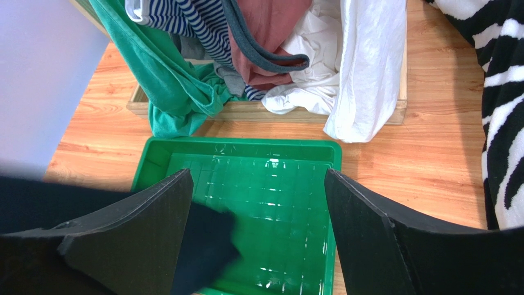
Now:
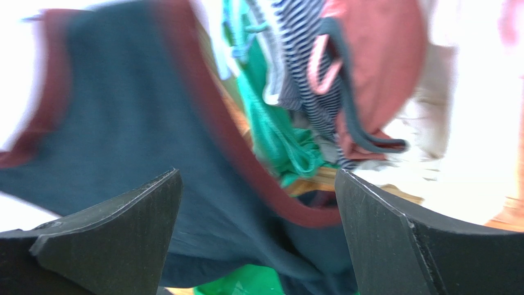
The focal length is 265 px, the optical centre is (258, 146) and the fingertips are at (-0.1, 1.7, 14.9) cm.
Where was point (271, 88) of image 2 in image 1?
[134, 0]
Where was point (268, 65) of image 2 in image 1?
out of view
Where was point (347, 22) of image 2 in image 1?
out of view
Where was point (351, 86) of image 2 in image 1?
out of view
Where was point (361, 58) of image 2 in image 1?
out of view
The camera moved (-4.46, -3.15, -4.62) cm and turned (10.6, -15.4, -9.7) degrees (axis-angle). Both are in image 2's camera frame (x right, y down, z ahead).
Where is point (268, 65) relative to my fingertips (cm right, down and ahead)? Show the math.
In image 1: out of view, so can't triangulate
Estimated depth ≈ 35.4 cm
Right of the camera = (x - centre x) × depth / focal length = (268 - 258) × 35.4 / 265 = 1.3 cm
Down from the camera = (y - centre y) × depth / focal length = (65 - 146) × 35.4 / 265 = -10.8 cm
Offset = (right, down, depth) - fingertips = (1.3, -10.8, 35.4) - (-0.1, 1.7, 14.9) = (1.4, -12.5, 20.5) cm
Between the fingers? no
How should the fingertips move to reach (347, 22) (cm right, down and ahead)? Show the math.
In image 1: out of view, so can't triangulate
Estimated depth ≈ 23.3 cm
Right of the camera = (x - centre x) × depth / focal length = (347 - 258) × 23.3 / 265 = 7.8 cm
Down from the camera = (y - centre y) × depth / focal length = (22 - 146) × 23.3 / 265 = -10.9 cm
Offset = (right, down, depth) - fingertips = (7.8, -10.9, 23.3) - (-0.1, 1.7, 14.9) = (7.9, -12.6, 8.4) cm
Between the fingers? no
